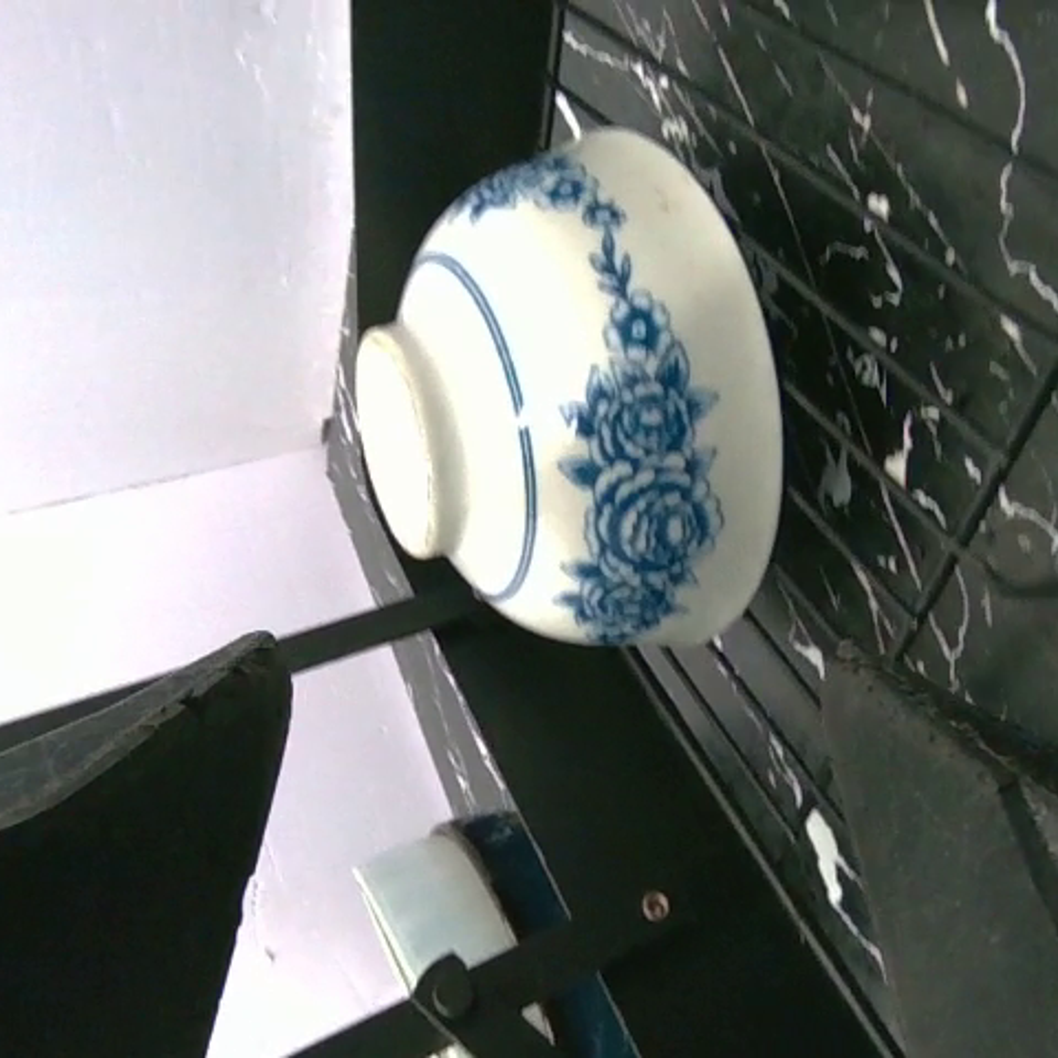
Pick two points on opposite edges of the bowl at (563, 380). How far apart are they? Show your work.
True size ≈ 9.4 cm
Edge pixels: (525, 161), (610, 645)
Size in pixels = √((610 − 525)² + (645 − 161)²) = 491 px
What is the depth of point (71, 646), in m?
0.596
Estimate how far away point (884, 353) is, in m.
0.183
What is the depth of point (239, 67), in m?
0.415
